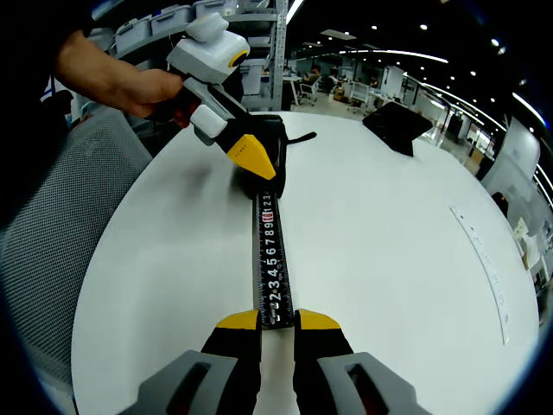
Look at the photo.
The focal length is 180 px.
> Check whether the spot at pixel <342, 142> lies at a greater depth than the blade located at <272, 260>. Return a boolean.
true
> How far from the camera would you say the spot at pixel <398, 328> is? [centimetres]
about 11.8 cm
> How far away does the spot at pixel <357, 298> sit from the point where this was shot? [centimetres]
about 14.1 cm
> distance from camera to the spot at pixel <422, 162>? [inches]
about 14.4 in
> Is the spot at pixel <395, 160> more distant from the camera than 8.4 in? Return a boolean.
true
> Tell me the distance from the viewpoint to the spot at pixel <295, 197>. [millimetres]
about 224 mm
